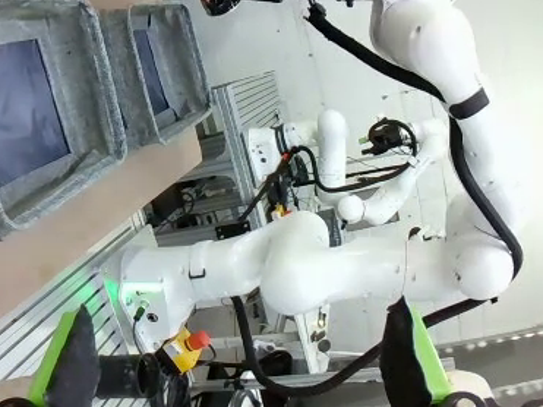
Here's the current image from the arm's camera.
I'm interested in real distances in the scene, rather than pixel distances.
- Kindly provide the distance between pixel (75, 236) and pixel (499, 308).
- 3877 mm
- If I'm looking through this camera, how far away is pixel (56, 43)?
- 635 mm
- Okay, pixel (445, 193) versus pixel (43, 145): which one's closer to the camera?
- pixel (43, 145)
- At what distance from the camera does pixel (530, 104) appear?
- 3311 mm
- Say how far pixel (530, 104) is from pixel (147, 289).
- 3195 mm
